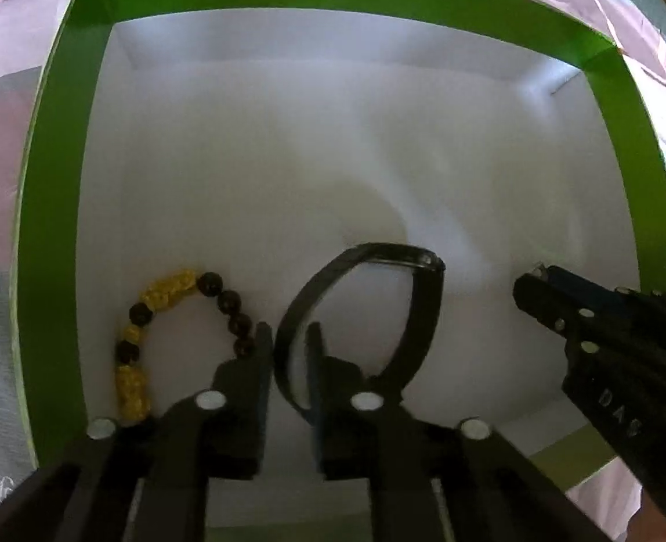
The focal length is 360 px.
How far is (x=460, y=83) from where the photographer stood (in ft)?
0.578

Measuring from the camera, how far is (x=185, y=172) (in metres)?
0.139

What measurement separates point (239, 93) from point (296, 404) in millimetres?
141

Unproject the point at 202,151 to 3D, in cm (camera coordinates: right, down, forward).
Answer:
(-5.6, -5.2, 14.2)

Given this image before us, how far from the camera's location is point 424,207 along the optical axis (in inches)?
6.41

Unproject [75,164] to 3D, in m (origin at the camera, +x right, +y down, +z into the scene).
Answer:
(-0.084, -0.034, 0.091)

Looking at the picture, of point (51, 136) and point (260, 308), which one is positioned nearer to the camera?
point (51, 136)

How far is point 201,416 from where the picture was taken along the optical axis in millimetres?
72

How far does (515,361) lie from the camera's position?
16.7 cm

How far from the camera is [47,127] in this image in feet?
0.233

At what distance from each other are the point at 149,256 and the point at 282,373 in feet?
0.236

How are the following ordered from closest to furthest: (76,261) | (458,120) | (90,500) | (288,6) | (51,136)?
(90,500)
(51,136)
(76,261)
(288,6)
(458,120)

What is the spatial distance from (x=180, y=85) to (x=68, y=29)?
2.85 inches

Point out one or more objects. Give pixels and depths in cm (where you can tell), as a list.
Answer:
- green box [54,233]: 8.0 cm
- black watch [420,314]: 15.1 cm
- bead bracelet [147,337]

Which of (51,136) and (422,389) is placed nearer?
(51,136)

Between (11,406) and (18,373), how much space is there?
101mm

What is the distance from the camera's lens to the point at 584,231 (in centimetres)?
18.5

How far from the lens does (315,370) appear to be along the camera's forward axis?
0.099 metres
